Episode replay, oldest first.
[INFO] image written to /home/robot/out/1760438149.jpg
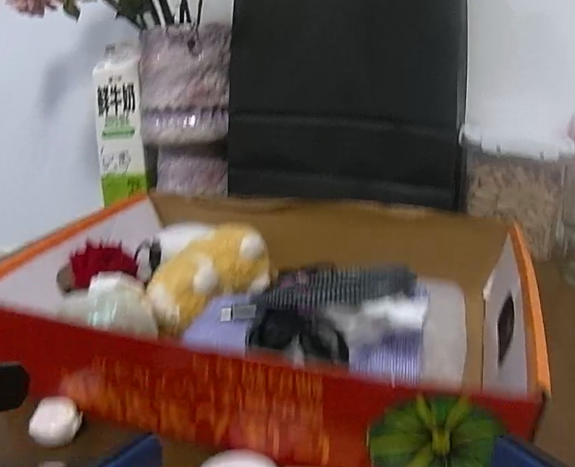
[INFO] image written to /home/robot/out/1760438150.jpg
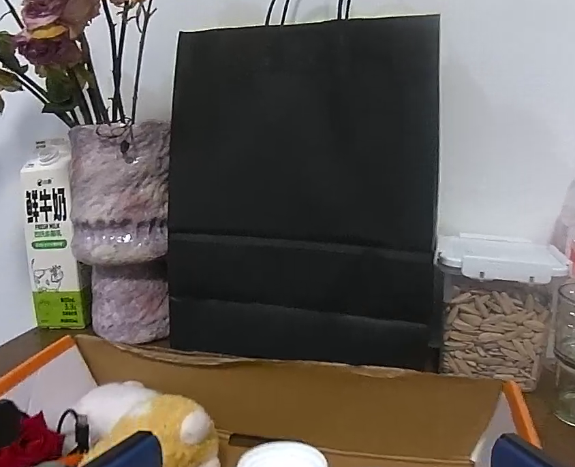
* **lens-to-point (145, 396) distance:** 31.7 centimeters
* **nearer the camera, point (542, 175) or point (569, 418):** point (569, 418)
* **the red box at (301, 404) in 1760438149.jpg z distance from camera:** 20.3 centimeters
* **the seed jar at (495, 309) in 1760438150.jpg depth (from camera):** 40.6 centimeters
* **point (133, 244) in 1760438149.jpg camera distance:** 43.5 centimeters
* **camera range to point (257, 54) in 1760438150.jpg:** 44.9 centimeters
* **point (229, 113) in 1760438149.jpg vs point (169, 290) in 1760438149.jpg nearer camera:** point (169, 290) in 1760438149.jpg
